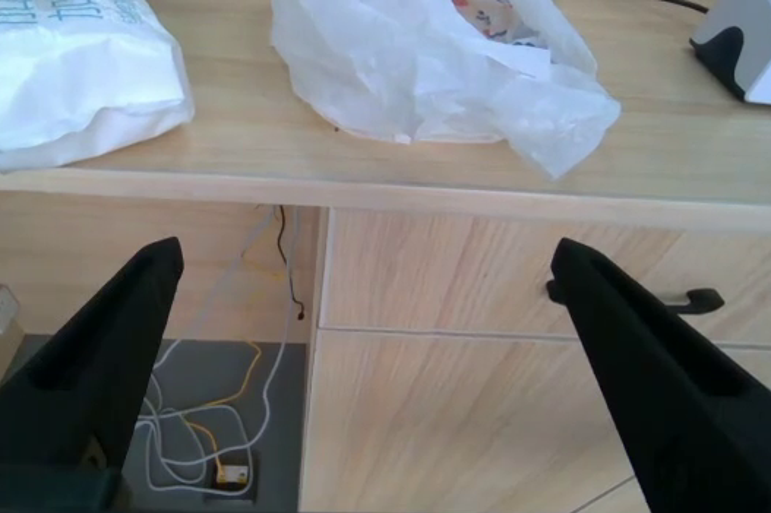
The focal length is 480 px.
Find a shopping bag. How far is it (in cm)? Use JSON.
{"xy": [438, 73], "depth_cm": 22.9}
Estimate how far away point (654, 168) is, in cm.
30.2
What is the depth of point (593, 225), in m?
0.31
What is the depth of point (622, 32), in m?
0.45
